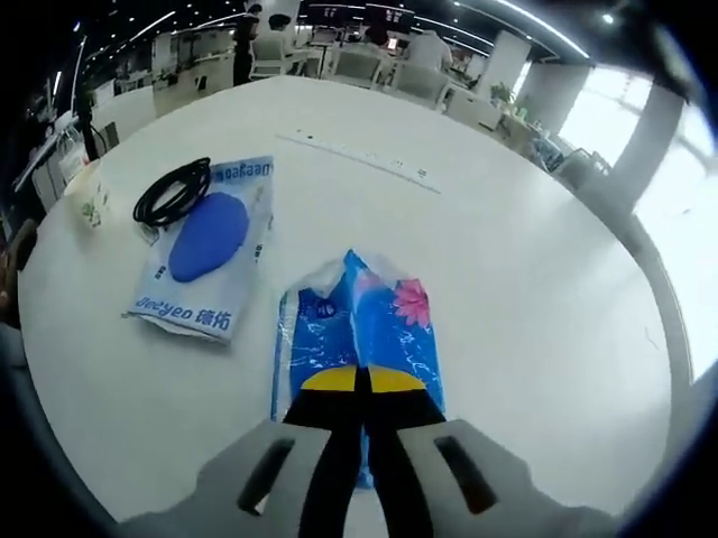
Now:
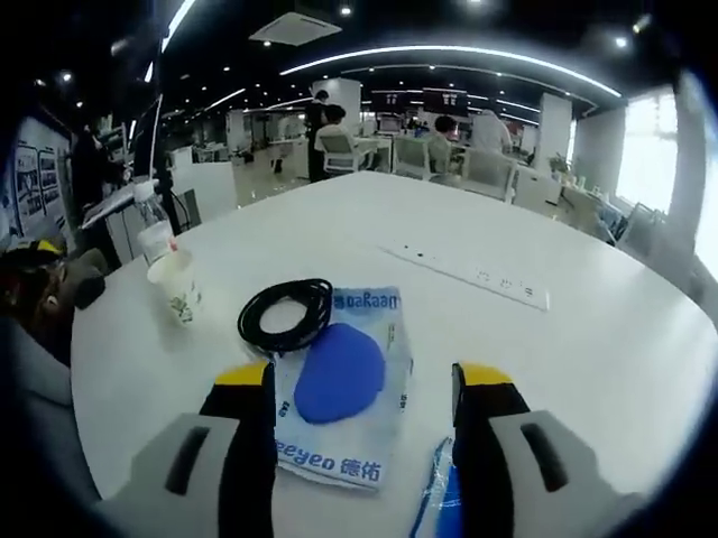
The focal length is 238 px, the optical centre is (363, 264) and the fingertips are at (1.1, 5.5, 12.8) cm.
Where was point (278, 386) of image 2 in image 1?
[158, 254]
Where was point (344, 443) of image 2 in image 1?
[203, 296]
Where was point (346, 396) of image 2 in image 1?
[209, 253]
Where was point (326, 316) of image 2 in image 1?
[205, 188]
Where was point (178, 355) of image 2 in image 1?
[90, 254]
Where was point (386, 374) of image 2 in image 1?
[248, 231]
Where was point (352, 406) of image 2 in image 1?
[214, 261]
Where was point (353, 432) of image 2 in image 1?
[212, 285]
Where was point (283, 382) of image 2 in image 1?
[163, 251]
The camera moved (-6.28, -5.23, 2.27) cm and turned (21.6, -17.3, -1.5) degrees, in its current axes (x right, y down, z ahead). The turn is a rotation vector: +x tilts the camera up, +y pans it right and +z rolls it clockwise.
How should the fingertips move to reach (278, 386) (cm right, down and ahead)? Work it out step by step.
Same point in image 1: (158, 254)
Lens distortion: too large to triangulate
Depth by eye ≈ 18.3 cm
Right of the camera ≈ -7.6 cm
Down from the camera ≈ 10.9 cm
Offset = (right, down, depth) - fingertips = (-7.6, 10.9, 18.3) - (1.1, 5.5, 12.8) = (-8.7, 5.4, 5.5) cm
Is that point where the fingertips would close? no
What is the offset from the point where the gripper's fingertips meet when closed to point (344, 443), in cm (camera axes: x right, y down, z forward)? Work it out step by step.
Same point in image 1: (203, 296)
Lens distortion: too large to triangulate
Depth by eye ≈ 14.3 cm
Right of the camera ≈ -1.4 cm
Down from the camera ≈ 13.7 cm
Offset = (right, down, depth) - fingertips = (-1.4, 13.7, 14.3) - (1.1, 5.5, 12.8) = (-2.5, 8.2, 1.5) cm
Is that point where the fingertips would close? no
